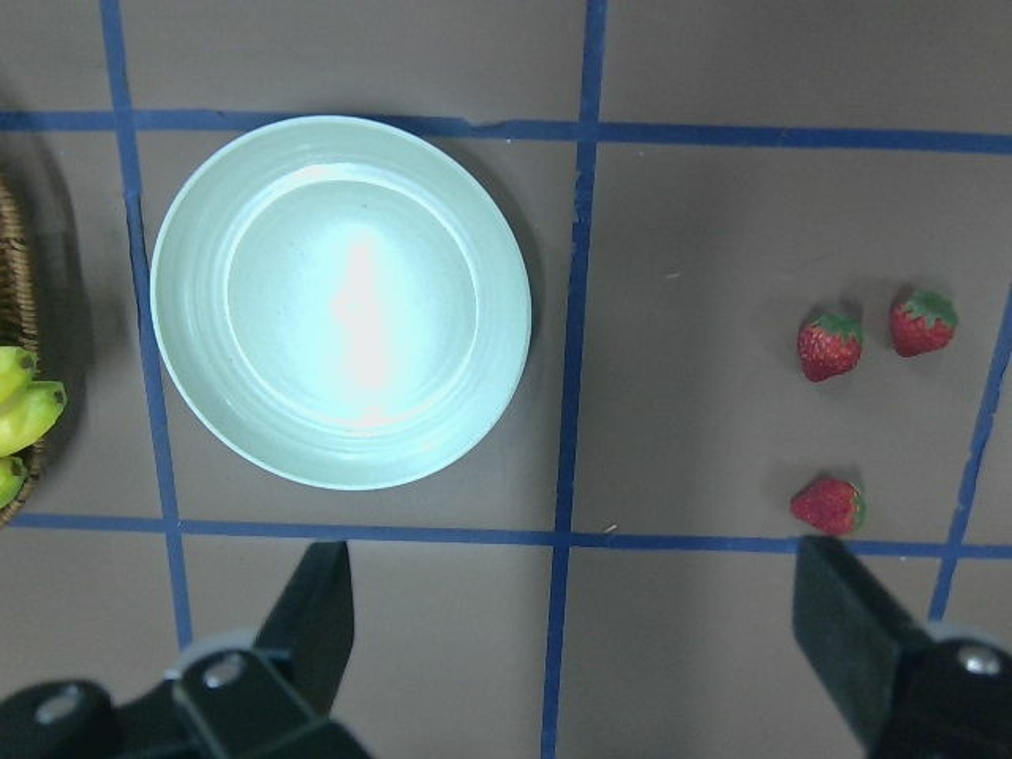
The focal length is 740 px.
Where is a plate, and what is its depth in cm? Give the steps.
Pixel: (342, 293)
Edges: (152, 302), (528, 302)
Size in pixels = 528 - 152 = 376 px
Actual size ≈ 19.5 cm
Distance = focal length × actual size / size in pixels = 740 × 19.5 / 376 = 38.4 cm
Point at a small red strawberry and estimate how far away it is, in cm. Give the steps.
Pixel: (830, 339)
Edges: (823, 315), (837, 373)
Size in pixels = √((837 - 823)² + (373 - 315)²) = 60 px
Actual size ≈ 3.2 cm
Distance = focal length × actual size / size in pixels = 740 × 3.2 / 60 = 39.5 cm
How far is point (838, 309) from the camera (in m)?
0.407
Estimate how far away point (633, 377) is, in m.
0.420
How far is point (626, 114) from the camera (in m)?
0.375
